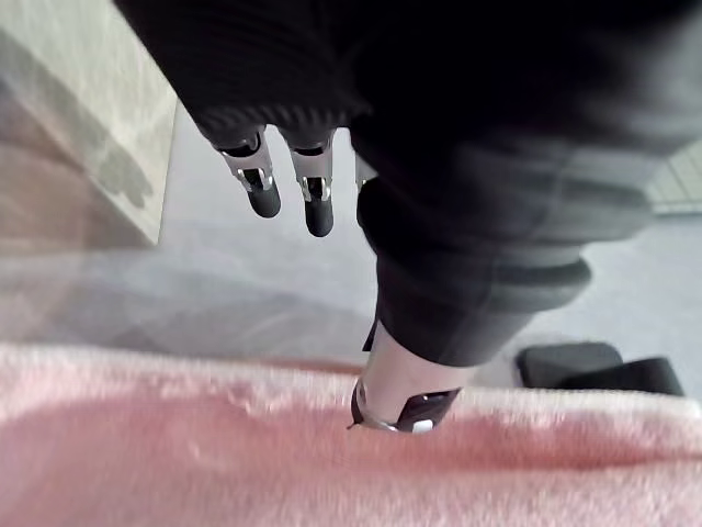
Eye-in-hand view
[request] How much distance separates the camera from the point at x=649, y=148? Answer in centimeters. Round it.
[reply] 6
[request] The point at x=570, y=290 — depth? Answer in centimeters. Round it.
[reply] 7
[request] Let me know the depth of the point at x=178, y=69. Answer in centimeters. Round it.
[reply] 7
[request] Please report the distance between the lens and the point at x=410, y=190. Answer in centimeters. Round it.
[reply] 7
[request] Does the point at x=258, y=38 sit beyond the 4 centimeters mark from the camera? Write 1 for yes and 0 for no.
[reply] 1
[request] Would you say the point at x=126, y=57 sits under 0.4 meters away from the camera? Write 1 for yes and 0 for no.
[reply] 1
